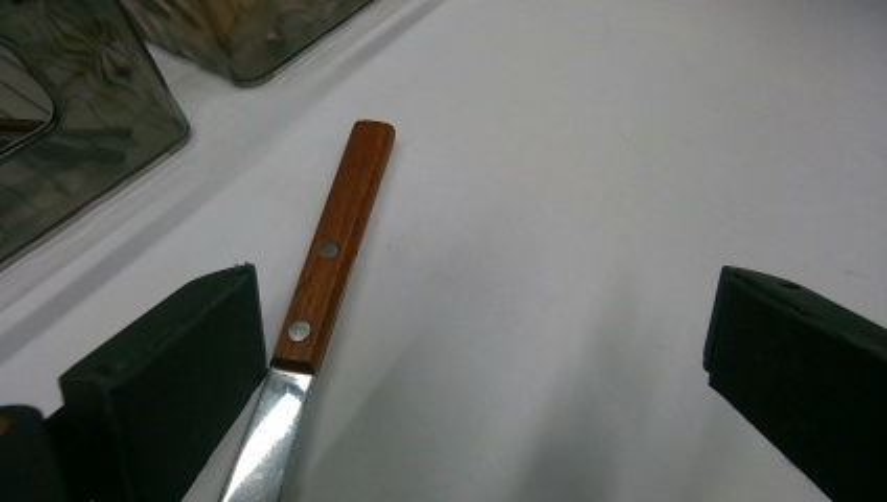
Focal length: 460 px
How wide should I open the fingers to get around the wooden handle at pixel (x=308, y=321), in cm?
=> Approximately 1.3 cm.
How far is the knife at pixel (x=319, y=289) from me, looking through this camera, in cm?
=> Approximately 13.4 cm.
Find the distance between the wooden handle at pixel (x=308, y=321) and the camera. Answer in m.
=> Approximately 0.128 m.
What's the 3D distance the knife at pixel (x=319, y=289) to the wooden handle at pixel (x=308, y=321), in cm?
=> Approximately 1.0 cm.
